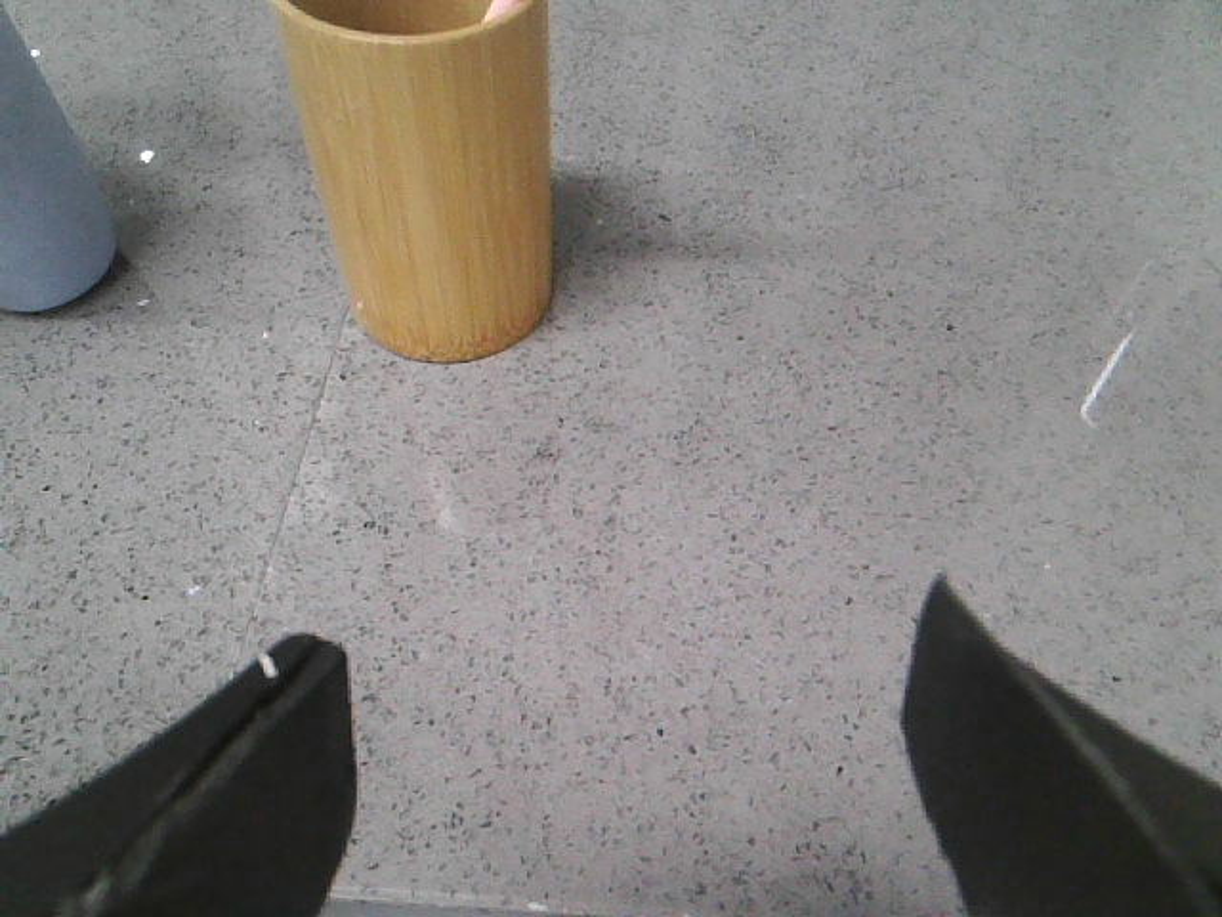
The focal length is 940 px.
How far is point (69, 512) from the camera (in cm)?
31.4
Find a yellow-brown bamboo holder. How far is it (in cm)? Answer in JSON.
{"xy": [422, 96], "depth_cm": 26.2}
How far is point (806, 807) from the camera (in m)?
0.261
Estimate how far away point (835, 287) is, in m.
0.383
